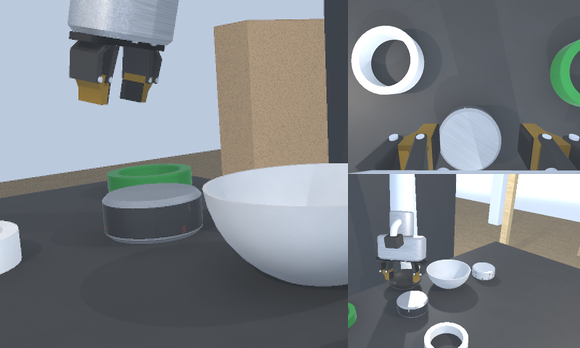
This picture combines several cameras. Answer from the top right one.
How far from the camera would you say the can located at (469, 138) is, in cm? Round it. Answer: 18 centimeters, roughly.
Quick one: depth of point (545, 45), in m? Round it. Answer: Maybe 0.21 meters.
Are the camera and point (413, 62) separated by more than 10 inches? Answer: no
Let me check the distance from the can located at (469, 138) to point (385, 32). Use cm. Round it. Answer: 19 centimeters or so.
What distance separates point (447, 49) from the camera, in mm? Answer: The depth is 215 millimeters.
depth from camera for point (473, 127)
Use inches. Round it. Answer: Roughly 7 inches.
